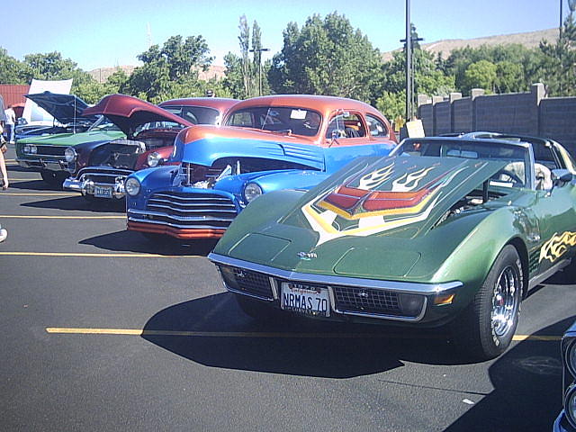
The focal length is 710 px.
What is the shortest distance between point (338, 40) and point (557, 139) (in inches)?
1735

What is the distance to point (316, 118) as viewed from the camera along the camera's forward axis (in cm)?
929

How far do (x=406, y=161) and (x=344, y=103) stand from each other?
4399 millimetres

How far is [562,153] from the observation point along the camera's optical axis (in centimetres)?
664

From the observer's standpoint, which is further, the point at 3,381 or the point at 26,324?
the point at 26,324

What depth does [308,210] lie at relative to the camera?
5094 millimetres

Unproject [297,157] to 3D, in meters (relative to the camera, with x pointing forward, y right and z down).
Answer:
(8.52, 0.11, -0.70)

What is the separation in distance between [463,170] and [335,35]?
5881 cm

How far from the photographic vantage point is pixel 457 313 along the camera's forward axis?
163 inches

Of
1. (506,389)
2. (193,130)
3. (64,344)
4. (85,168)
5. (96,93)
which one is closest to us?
(506,389)

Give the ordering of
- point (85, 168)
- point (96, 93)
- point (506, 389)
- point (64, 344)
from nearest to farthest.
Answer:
1. point (506, 389)
2. point (64, 344)
3. point (85, 168)
4. point (96, 93)

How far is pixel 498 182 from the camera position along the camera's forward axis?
5609mm

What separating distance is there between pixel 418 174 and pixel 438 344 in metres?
1.25

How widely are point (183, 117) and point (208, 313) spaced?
707cm

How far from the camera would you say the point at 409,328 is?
5141mm

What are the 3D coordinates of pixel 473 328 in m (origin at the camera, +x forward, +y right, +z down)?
(4.24, 1.11, 0.68)

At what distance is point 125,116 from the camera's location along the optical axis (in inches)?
410

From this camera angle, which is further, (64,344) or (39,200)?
(39,200)

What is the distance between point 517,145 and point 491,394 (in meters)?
2.43

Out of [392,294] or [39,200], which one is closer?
[392,294]

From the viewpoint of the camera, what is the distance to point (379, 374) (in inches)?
169

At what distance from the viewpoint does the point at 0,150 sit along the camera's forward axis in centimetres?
1190

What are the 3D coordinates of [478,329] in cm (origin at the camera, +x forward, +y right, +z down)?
(424, 114, 68)
